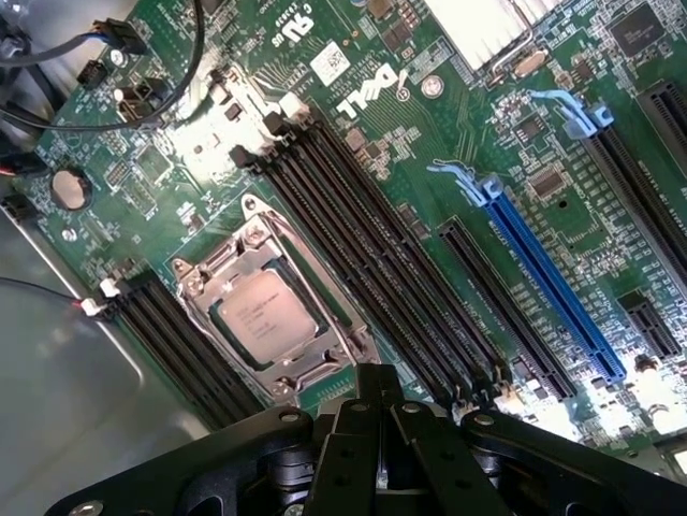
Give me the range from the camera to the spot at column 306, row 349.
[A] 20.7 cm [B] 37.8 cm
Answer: A
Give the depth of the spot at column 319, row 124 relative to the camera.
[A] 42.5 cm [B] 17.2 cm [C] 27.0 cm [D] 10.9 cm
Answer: B
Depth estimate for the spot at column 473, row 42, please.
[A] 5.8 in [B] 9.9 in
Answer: A
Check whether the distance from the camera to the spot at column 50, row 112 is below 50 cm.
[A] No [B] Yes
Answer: B
